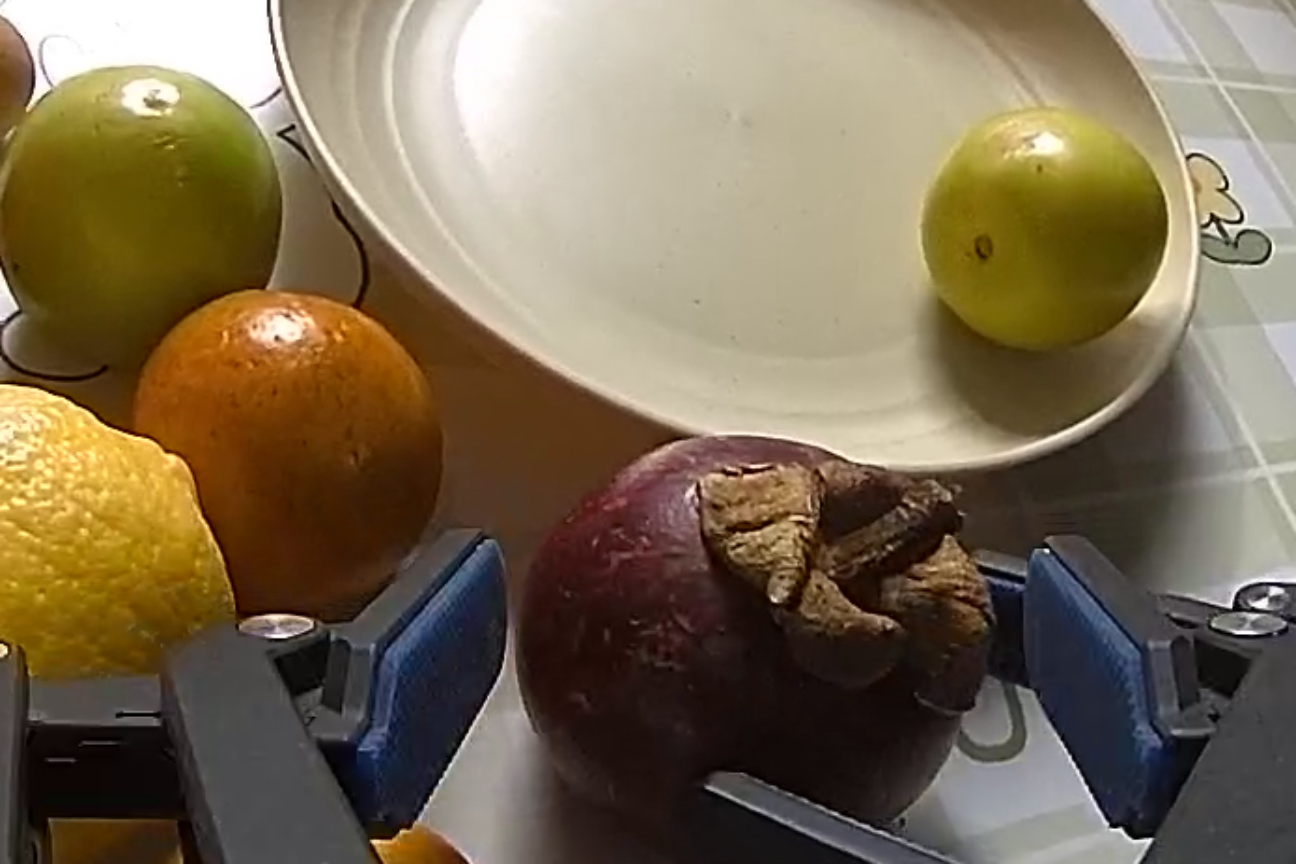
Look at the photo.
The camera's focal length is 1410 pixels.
Perspective aside, which is larger in reality, the green fruit at column 1042, row 213 or the cream plate at column 637, row 55? Answer: cream plate
Compared to the green fruit at column 1042, row 213, which way vertically is the cream plate at column 637, row 55 in the image, down or up? Answer: up
The green fruit at column 1042, row 213 is where the cream plate at column 637, row 55 has to end up. Which way does it move, left or right? Answer: right
